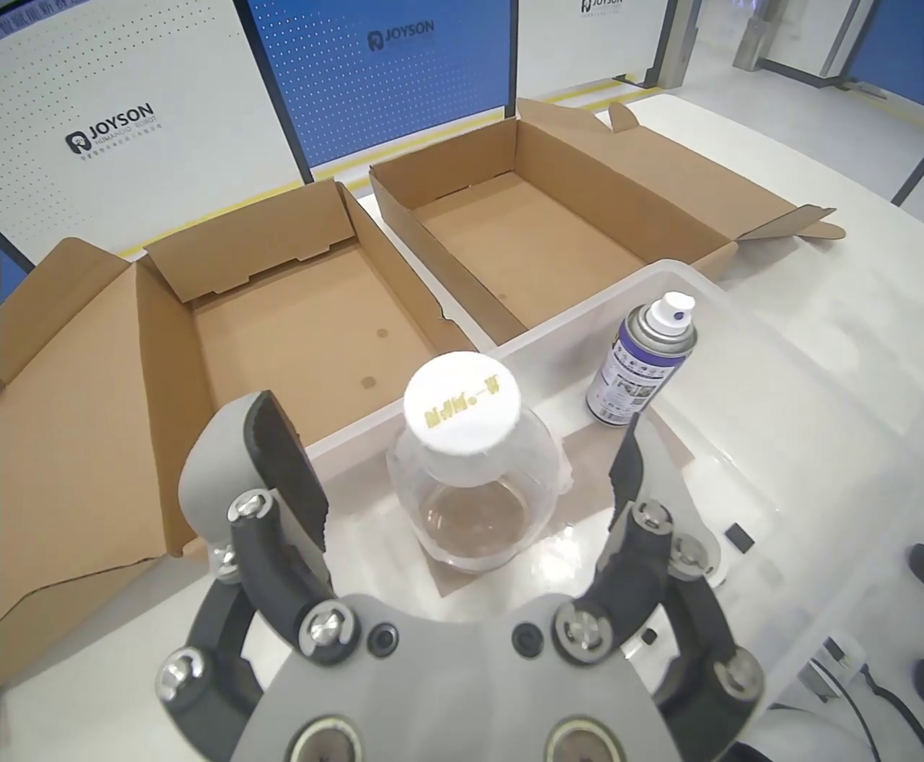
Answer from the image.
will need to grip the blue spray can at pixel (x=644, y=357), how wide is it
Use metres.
About 0.041 metres across.
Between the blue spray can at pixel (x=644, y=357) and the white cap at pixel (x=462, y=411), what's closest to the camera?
The white cap, by the look of it.
